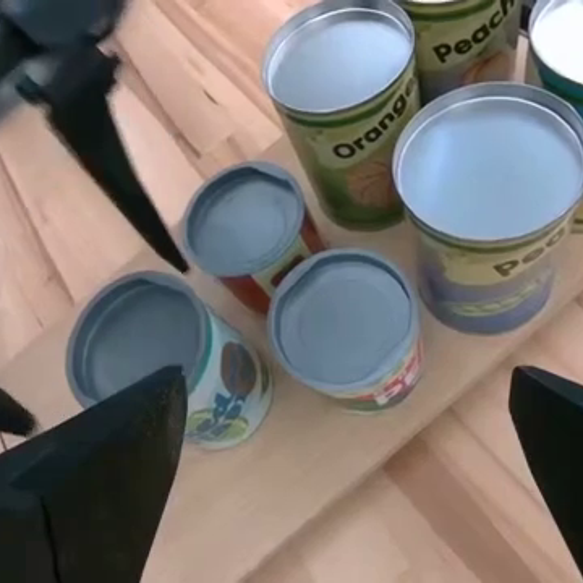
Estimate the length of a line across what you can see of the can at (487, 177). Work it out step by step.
Actual size: about 11.0 cm
Edges: (438, 318), (520, 84)
Size in the image = sqrt((520 - 438)^2 + (318 - 84)^2) = 248 px
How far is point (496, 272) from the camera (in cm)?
19.7
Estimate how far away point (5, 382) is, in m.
0.330
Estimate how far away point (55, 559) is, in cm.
6.1
